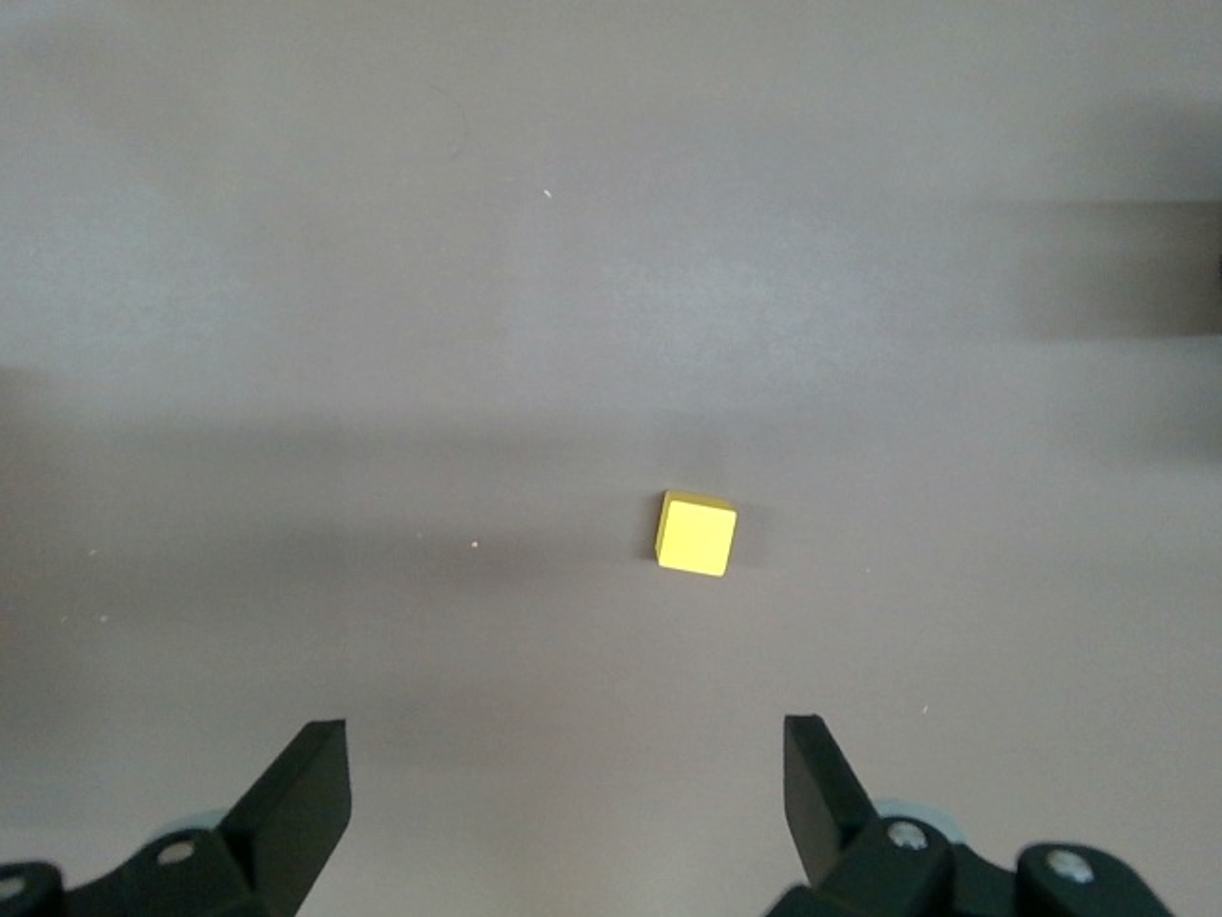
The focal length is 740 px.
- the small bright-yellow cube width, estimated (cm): 5.4
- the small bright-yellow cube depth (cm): 53.8
